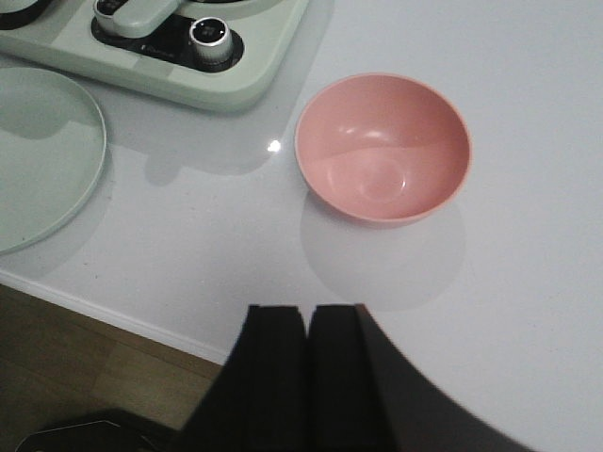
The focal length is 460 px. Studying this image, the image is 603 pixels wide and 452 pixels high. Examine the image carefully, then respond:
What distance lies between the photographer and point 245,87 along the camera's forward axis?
373 millimetres

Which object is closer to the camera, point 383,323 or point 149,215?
point 383,323

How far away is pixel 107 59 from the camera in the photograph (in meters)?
0.38

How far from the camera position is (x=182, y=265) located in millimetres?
372

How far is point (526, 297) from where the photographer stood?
36.4 centimetres

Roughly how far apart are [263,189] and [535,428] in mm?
271

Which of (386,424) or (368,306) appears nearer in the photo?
(386,424)

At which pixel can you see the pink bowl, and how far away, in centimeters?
(383,147), 40.2 centimeters

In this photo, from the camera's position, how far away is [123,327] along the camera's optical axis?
1.158 feet

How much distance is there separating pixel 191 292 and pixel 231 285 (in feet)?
0.10

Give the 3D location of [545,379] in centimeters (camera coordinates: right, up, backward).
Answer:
(17.9, -11.9, -33.9)

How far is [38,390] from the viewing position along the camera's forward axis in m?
1.07

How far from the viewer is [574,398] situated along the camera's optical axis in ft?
1.09

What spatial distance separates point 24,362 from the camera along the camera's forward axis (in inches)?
43.13

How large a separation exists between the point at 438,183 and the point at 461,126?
0.05 m

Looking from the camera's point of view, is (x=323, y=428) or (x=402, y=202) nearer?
(x=323, y=428)

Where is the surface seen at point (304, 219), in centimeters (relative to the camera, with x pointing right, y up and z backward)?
(0.5, -0.4, -39.1)

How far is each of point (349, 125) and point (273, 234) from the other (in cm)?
11.7
